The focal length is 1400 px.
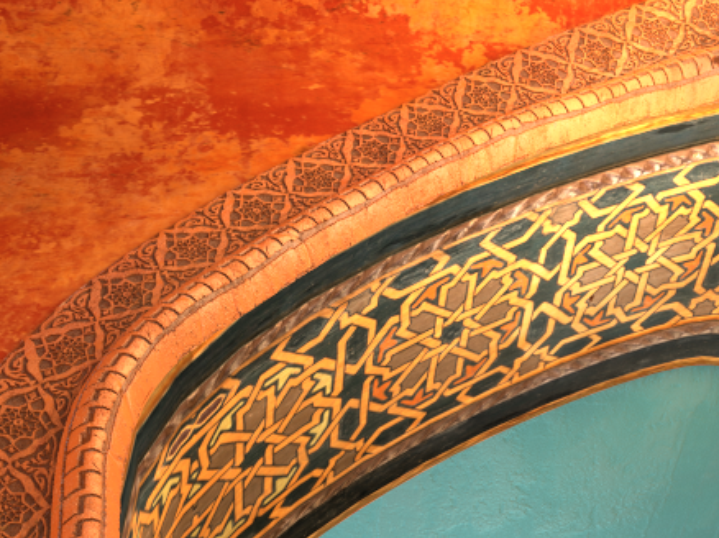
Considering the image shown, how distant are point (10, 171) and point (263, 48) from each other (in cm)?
76

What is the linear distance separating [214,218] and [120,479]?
0.78m

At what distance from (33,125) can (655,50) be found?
161 cm

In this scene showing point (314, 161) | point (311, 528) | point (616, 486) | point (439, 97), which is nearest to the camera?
point (314, 161)

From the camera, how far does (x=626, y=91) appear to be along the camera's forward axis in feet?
12.3

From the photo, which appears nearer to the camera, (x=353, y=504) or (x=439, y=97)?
(x=439, y=97)

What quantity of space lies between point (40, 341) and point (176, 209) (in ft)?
1.68

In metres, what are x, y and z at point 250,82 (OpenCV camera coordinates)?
(-0.27, -0.46, 3.73)

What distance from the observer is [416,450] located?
13.8ft

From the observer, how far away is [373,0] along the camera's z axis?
12.8 feet

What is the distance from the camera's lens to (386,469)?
4.15 metres

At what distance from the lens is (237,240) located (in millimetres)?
3251

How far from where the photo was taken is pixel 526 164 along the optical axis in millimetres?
3670

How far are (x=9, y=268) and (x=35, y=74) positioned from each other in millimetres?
691

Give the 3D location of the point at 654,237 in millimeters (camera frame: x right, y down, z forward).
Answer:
(883, -102, 4196)

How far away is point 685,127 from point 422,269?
0.89 metres

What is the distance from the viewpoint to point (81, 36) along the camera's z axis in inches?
148

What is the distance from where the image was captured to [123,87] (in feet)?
12.0

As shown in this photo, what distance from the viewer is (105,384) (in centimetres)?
279

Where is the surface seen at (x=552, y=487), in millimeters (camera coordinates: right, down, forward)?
(727, 822, 5194)

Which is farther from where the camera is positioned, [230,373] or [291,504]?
[291,504]

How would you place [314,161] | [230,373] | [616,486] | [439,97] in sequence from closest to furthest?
[230,373] < [314,161] < [439,97] < [616,486]

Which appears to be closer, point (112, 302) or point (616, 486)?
point (112, 302)
